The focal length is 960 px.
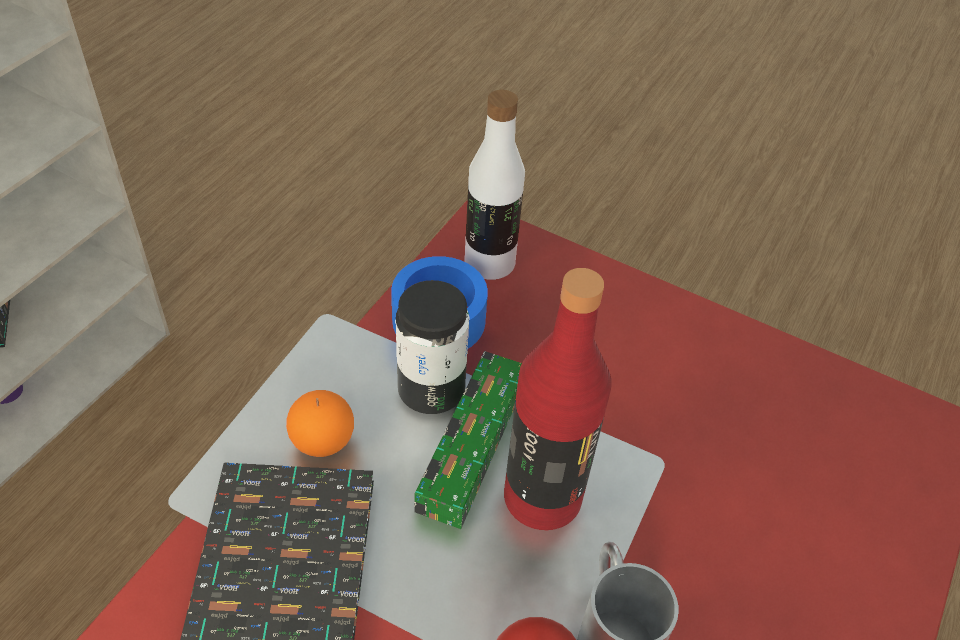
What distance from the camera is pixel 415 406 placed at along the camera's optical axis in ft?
3.168

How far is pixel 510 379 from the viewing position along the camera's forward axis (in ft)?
3.170

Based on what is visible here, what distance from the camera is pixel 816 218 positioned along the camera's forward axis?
2527 mm

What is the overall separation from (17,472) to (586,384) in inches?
61.85

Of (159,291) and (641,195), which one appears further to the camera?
(641,195)

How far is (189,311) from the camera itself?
7.271 ft

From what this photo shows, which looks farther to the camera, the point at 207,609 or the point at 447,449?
the point at 447,449

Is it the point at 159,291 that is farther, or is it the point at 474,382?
the point at 159,291

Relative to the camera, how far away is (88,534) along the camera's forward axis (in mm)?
1840

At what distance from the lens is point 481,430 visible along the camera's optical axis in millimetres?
924

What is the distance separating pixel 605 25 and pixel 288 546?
257.2 centimetres

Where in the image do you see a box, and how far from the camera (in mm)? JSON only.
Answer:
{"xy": [469, 442], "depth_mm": 915}

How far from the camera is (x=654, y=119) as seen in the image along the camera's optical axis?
9.093 ft

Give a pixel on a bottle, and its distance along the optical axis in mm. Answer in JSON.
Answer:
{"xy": [495, 192], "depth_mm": 1003}

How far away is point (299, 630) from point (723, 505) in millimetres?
414

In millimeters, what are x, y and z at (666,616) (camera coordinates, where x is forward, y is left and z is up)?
(782, -153, -243)

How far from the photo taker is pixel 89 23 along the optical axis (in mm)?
2951

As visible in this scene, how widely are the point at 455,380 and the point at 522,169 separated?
239mm

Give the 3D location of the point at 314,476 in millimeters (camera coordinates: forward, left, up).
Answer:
(902, 156, -148)
